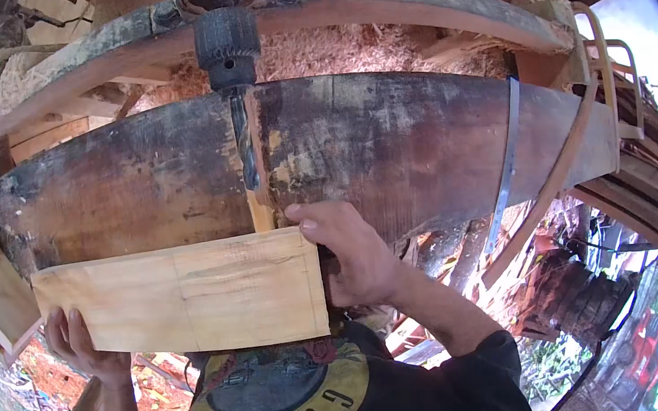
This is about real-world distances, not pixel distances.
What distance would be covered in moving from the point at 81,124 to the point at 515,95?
1.294m

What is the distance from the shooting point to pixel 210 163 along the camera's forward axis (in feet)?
0.939

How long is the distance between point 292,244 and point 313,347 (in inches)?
5.55

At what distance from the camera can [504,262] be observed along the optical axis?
43.6 centimetres

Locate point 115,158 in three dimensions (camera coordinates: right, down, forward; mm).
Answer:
(-250, -59, 252)

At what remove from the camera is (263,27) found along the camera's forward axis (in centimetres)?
29.7

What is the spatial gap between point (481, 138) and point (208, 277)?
40.8cm

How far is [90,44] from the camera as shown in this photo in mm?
198

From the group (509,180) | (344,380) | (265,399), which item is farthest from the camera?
(509,180)

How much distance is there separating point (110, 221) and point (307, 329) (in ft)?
0.888

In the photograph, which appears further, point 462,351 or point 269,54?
point 269,54

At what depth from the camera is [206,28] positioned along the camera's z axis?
0.632ft

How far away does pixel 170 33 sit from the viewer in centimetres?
24.1

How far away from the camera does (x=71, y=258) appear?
0.254 meters

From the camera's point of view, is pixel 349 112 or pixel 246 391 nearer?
pixel 246 391

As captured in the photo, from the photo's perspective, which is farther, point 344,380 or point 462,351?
point 462,351

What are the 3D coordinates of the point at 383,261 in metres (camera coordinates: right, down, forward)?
(0.060, 0.060, 0.293)

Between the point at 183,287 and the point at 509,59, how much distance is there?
1.353m

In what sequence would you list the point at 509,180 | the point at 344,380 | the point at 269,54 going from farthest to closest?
the point at 269,54 > the point at 509,180 > the point at 344,380

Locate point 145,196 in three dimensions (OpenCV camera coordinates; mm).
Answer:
(-213, -12, 272)

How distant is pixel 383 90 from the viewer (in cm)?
31.8

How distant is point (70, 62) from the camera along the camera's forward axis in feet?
0.632

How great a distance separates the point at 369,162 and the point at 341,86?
0.097 metres
